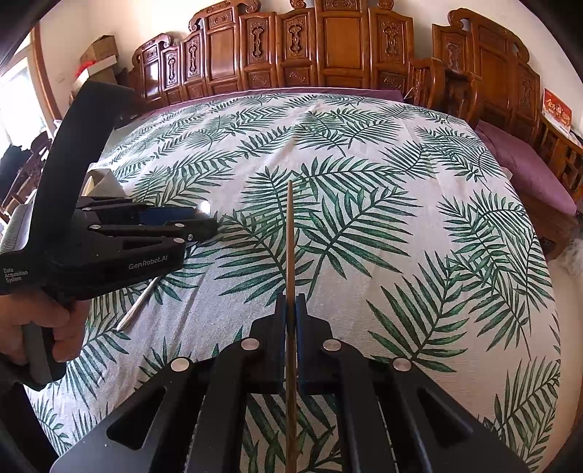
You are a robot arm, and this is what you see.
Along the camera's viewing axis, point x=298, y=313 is 0.100 meters out.
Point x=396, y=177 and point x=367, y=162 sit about 0.039 meters from each other.
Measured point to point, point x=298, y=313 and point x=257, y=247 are 0.090 meters apart.
